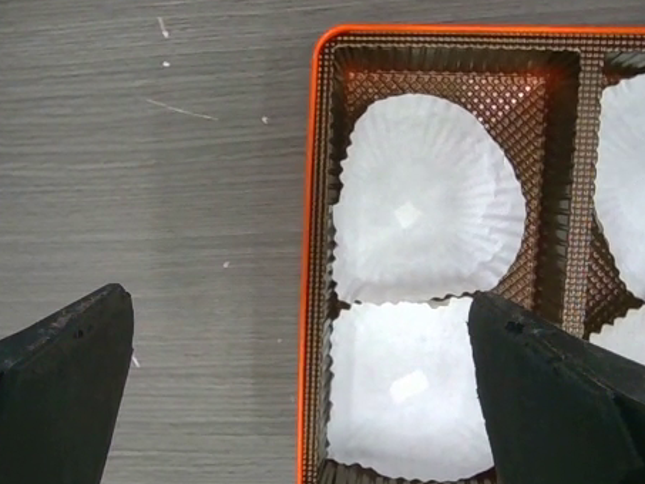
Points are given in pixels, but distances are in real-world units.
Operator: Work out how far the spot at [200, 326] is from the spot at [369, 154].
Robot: roughly 11.9 centimeters
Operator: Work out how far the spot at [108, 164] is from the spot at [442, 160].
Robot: roughly 16.2 centimeters
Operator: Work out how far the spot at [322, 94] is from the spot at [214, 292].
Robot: roughly 12.0 centimeters
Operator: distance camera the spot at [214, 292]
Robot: roughly 30.4 centimeters
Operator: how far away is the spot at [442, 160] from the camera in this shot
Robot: roughly 28.0 centimeters
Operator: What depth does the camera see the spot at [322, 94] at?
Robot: roughly 23.3 centimeters
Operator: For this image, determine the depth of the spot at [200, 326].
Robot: roughly 30.6 centimeters
